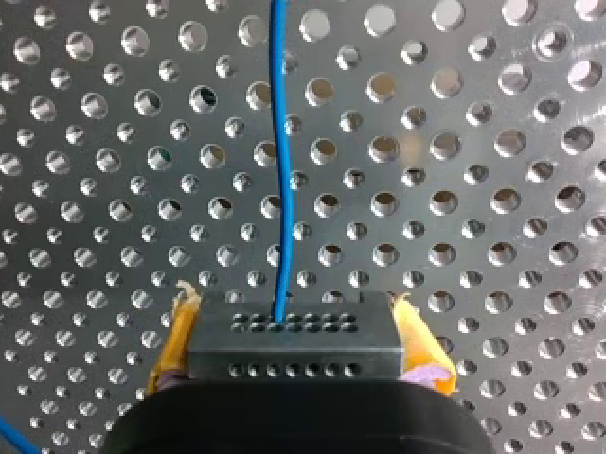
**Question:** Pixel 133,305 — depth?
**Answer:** 236 mm

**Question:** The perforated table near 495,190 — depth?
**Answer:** 196 mm

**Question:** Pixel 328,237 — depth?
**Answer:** 211 mm

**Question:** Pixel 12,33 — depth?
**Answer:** 194 mm

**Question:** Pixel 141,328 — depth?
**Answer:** 240 mm

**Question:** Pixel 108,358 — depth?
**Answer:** 250 mm

